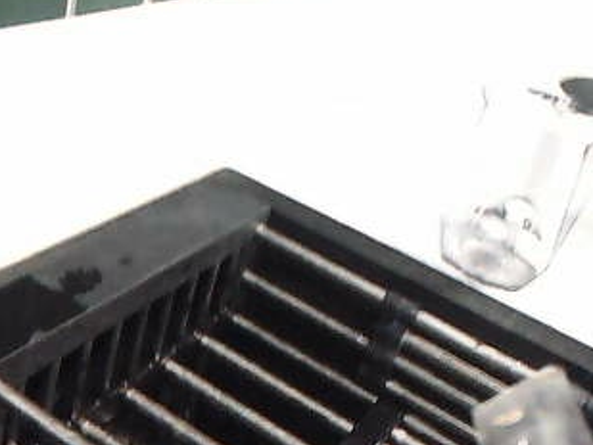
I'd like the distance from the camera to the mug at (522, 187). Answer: It's about 47.3 cm away.
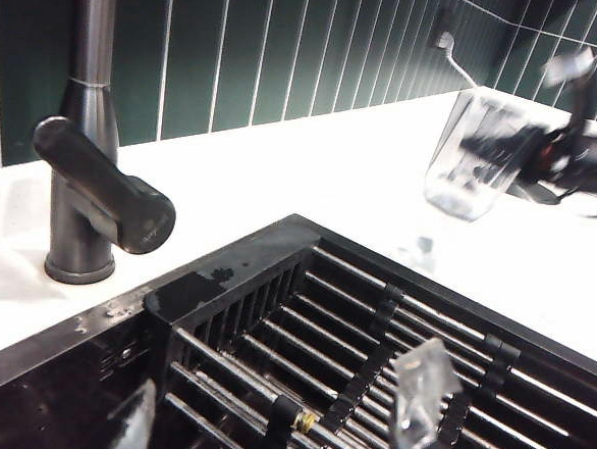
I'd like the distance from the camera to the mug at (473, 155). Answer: It's about 39.5 cm away.
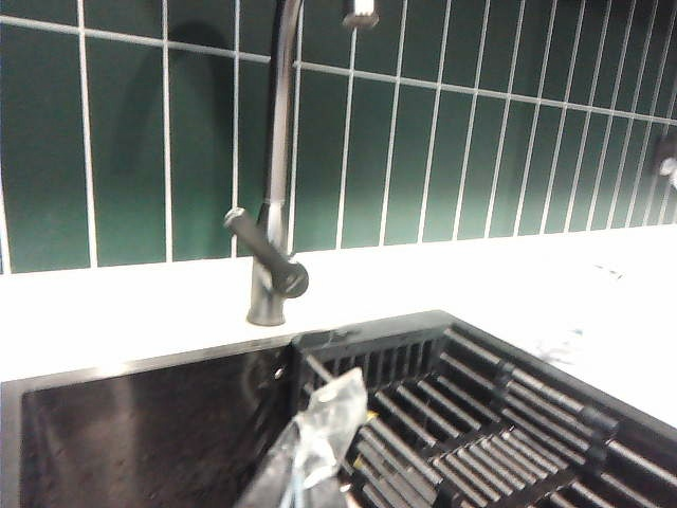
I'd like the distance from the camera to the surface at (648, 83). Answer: It's about 99.8 cm away.
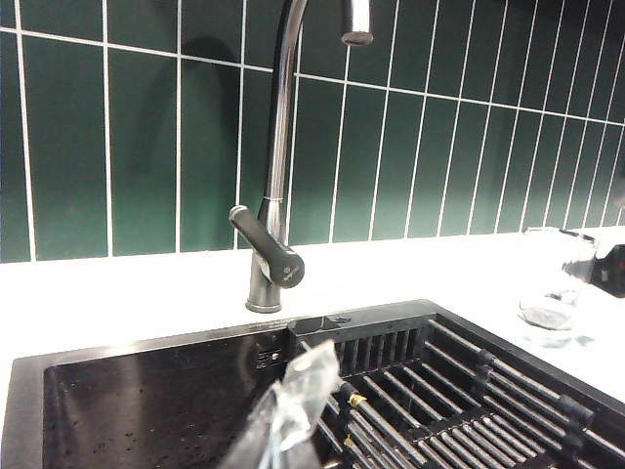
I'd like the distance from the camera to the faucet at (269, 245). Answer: It's about 47.0 cm away.
